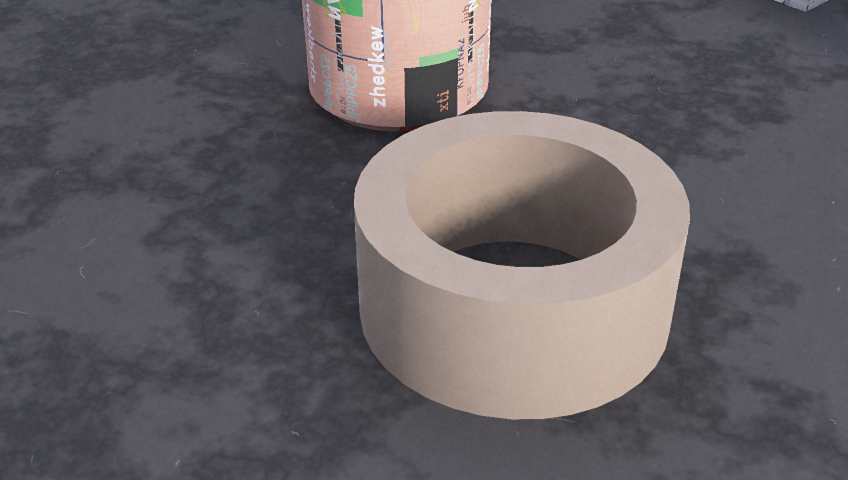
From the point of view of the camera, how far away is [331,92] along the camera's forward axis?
465 millimetres

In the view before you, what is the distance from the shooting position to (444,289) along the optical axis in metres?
0.308

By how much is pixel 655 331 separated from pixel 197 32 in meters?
0.321

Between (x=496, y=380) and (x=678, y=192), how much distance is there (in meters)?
0.089

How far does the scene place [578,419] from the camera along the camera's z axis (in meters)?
0.331

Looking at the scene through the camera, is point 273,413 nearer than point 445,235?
Yes

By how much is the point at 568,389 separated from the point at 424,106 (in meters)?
0.175

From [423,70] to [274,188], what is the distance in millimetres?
81

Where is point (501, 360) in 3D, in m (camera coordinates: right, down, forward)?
(0.023, 0.036, 0.317)

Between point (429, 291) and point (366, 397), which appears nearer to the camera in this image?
point (429, 291)

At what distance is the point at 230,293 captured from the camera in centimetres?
38.2

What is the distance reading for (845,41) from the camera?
1.769 feet

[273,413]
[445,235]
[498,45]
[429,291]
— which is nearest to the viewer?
[429,291]

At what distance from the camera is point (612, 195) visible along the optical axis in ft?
1.203

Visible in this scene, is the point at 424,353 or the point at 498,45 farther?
the point at 498,45

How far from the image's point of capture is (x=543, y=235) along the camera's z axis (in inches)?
15.76

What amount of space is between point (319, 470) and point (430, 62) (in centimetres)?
19.8

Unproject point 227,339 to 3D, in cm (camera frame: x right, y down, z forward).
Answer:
(-6.8, 3.4, 36.2)

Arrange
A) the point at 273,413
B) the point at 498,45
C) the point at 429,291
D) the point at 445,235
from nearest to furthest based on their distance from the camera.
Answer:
1. the point at 429,291
2. the point at 273,413
3. the point at 445,235
4. the point at 498,45

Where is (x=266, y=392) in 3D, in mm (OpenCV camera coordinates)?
(-51, 50, 342)

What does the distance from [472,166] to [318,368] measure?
93mm

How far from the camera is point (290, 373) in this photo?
0.349 meters

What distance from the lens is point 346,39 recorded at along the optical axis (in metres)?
0.443
